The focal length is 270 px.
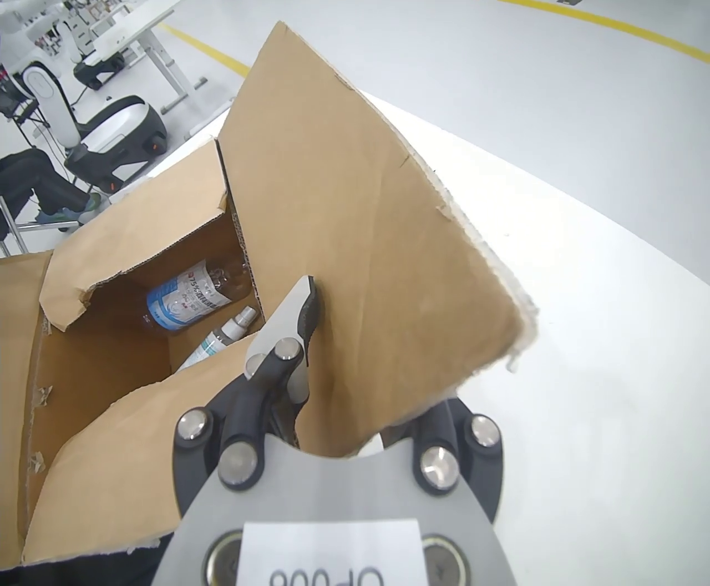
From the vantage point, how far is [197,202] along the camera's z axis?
0.22 m

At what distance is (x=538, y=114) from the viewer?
3.558ft

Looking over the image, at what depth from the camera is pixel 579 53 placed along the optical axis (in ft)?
3.78

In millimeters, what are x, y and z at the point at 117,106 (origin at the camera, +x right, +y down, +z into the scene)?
(-1574, -1216, 1700)

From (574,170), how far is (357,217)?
4.143 feet

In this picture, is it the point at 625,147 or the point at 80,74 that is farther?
the point at 80,74

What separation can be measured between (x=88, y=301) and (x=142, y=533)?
0.699 feet

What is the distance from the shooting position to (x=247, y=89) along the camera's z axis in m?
0.23

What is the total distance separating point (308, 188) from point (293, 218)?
1.8 cm

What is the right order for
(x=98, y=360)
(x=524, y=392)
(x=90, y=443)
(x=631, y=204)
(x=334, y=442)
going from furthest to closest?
(x=631, y=204) → (x=98, y=360) → (x=524, y=392) → (x=90, y=443) → (x=334, y=442)

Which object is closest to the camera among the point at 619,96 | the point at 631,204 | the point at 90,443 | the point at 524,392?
the point at 90,443

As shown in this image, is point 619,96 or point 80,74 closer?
point 619,96

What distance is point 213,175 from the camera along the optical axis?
23.3 cm

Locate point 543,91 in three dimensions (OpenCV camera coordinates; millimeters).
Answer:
(898, -878, 1126)

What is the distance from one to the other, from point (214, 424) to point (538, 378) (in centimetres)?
27.3

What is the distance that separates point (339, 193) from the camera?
117mm

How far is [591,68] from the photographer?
110.0cm

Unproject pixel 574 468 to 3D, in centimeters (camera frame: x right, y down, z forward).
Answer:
(18.9, 15.3, 20.1)

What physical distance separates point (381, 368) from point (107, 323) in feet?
1.18

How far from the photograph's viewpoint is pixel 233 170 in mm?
224

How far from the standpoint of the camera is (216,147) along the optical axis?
0.26m

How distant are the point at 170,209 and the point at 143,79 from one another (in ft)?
12.68

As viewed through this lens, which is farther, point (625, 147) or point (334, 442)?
point (625, 147)
